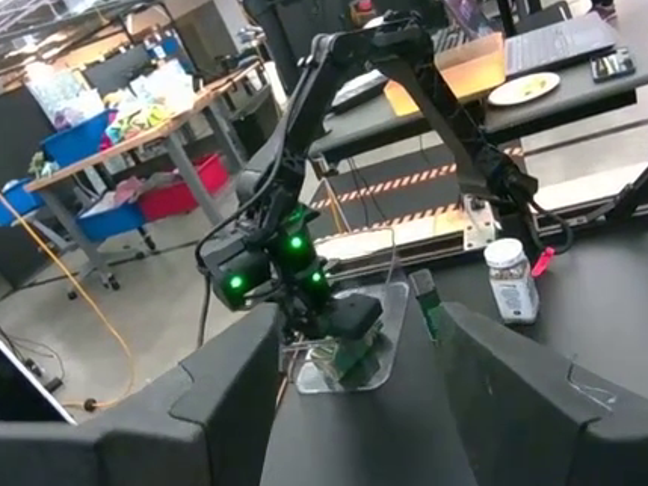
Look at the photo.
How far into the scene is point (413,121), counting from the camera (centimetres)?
110.8 centimetres.
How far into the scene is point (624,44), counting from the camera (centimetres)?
108.9 centimetres.
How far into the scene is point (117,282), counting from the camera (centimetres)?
378.7 centimetres.
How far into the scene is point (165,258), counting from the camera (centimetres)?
384.7 centimetres.
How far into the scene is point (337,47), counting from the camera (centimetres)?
54.0 centimetres.
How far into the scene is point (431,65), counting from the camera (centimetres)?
60.4 centimetres.
